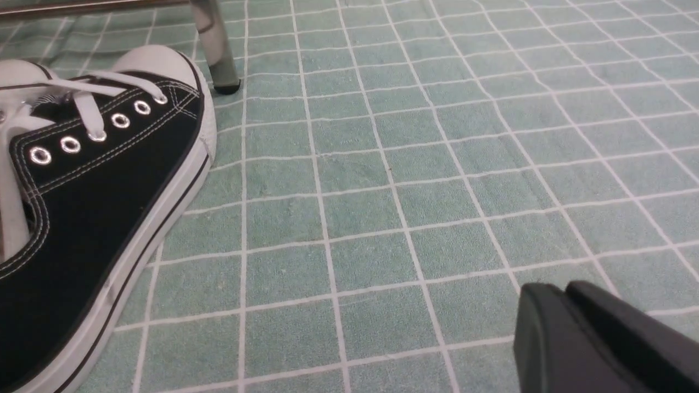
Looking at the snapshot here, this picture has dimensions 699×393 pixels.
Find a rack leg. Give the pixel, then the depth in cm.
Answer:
(215,48), 37.1 cm

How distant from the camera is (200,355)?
0.231 meters

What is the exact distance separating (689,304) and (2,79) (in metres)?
0.411

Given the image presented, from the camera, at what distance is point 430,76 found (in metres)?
0.406

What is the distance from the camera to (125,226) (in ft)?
0.830

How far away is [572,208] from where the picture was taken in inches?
11.55

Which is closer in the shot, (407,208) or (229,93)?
(407,208)

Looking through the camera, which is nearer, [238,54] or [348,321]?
[348,321]

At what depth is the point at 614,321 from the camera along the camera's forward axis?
3.85 inches

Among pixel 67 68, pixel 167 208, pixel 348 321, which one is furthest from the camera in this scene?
pixel 67 68

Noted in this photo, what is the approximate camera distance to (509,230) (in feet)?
0.925

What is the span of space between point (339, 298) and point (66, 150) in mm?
155

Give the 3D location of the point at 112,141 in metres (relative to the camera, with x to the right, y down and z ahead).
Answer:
(-0.128, -0.030, 0.270)

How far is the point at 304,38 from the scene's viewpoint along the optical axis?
1.505 ft

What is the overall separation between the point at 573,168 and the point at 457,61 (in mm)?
150

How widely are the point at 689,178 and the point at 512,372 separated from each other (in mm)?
187

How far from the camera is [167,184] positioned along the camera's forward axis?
0.930 ft

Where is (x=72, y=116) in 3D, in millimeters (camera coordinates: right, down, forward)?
(-147, -43, 266)
